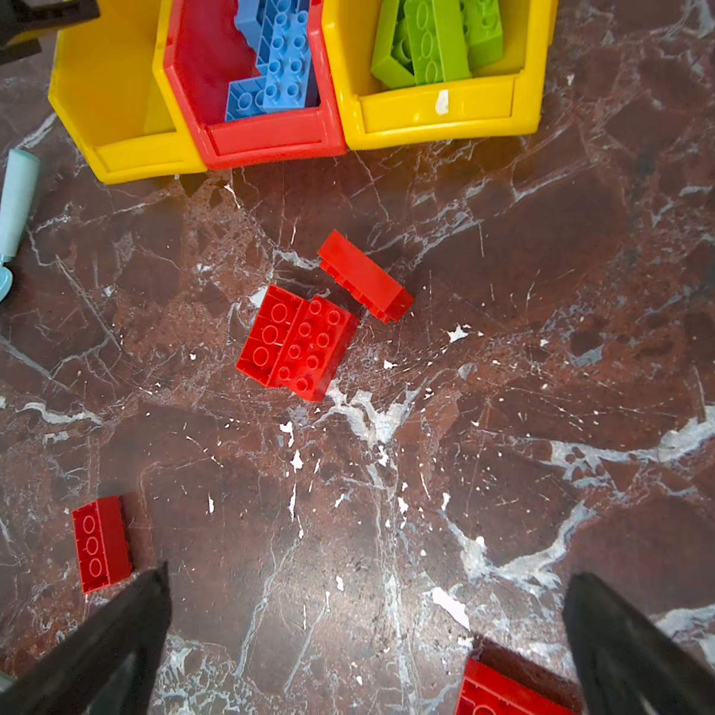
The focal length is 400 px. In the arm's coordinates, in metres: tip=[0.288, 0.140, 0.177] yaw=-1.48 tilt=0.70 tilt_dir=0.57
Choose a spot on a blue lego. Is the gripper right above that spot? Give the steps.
Blue lego: pixel (246, 90)
Where the gripper would land: (462, 487)
Error right in the image ≈ -0.154 m
Error up in the image ≈ 0.278 m
Image right, in the arm's axes = (cos(yaw), sin(yaw)) = (cos(-1.48), sin(-1.48)) = (0.091, -0.996)
Image up, in the arm's axes = (-sin(yaw), cos(yaw)) = (0.996, 0.091)
Move = error right * image right + error up * image up = -0.154 * (0.091, -0.996) + 0.278 * (0.996, 0.091) = (0.263, 0.179) m
Target = tip + move = (0.288, 0.140) + (0.263, 0.179) = (0.551, 0.319) m
Length of the move = sqrt(0.263^2 + 0.179^2) = 0.318 m
Lined up (within 0.02 m)? 0.318 >= 0.02, so no
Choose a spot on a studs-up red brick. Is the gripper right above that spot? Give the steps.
Studs-up red brick: pixel (99, 527)
Where the gripper would land: (462, 487)
Error right in the image ≈ -0.285 m
Error up in the image ≈ -0.042 m
Image right, in the arm's axes = (cos(yaw), sin(yaw)) = (cos(-1.48), sin(-1.48)) = (0.091, -0.996)
Image up, in the arm's axes = (-sin(yaw), cos(yaw)) = (0.996, 0.091)
Move = error right * image right + error up * image up = -0.285 * (0.091, -0.996) + (-0.042) * (0.996, 0.091) = (-0.068, 0.280) m
Target = tip + move = (0.288, 0.140) + (-0.068, 0.280) = (0.220, 0.420) m
Length of the move = sqrt((-0.068)^2 + 0.280^2) = 0.288 m
Lined up (within 0.02 m)? 0.288 >= 0.02, so no
